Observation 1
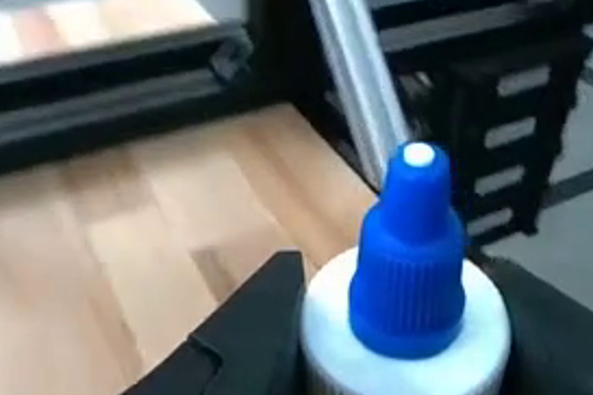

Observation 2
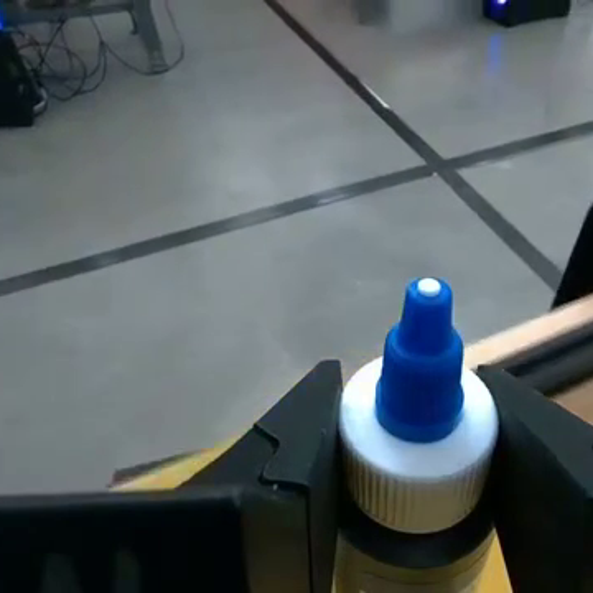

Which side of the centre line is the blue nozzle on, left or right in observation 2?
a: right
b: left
a
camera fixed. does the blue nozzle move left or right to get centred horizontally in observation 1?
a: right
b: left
b
